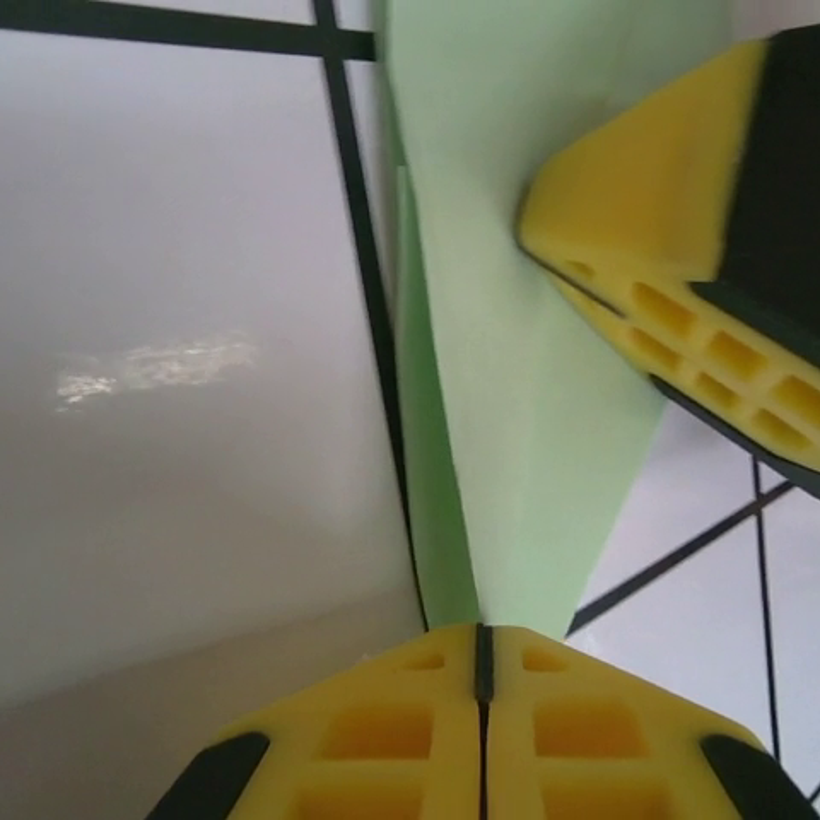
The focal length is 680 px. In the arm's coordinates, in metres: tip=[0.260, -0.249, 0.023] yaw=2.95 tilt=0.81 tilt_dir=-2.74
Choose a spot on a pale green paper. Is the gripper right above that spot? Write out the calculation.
Pale green paper: at (499, 81)
Spot straight below the gripper: (423, 631)
Offset right in the image ≈ 0.015 m
Offset up in the image ≈ 0.087 m
Image right, in the arm's axes = (cos(yaw), sin(yaw)) = (cos(2.95), sin(2.95)) = (-0.982, 0.190)
Image up, in the arm's axes = (-sin(yaw), cos(yaw)) = (-0.190, -0.982)
Move = offset right × image right + offset up × image up = 0.015 × (-0.982, 0.190) + 0.087 × (-0.190, -0.982) = (-0.031, -0.083) m
New position = tip + move = (0.260, -0.249) + (-0.031, -0.083) = (0.229, -0.332) m
Length of the move = √((-0.031)² + (-0.083)²) = 0.089 m
Lined up (within 0.02 m)? 0.089 ≥ 0.02, so no
